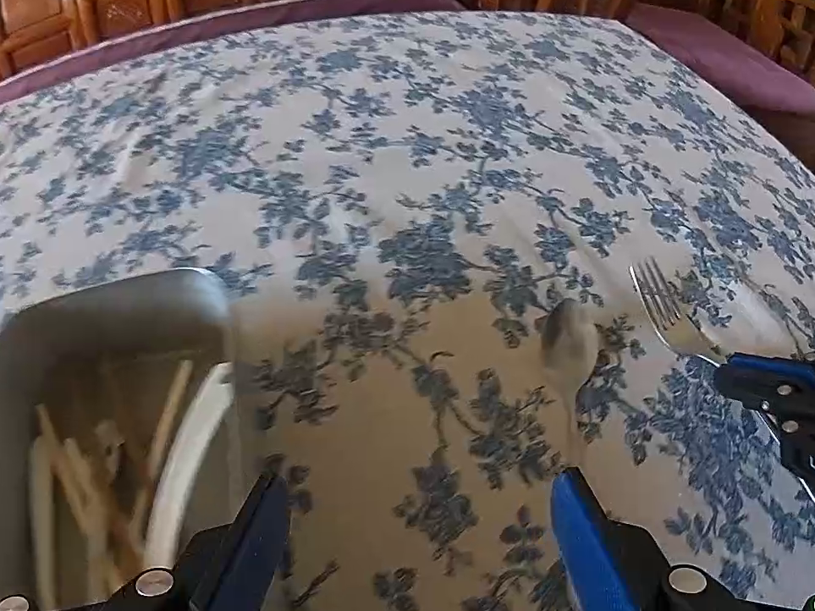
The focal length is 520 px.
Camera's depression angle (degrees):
49
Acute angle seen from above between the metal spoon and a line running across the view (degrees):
81
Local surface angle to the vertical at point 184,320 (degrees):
5
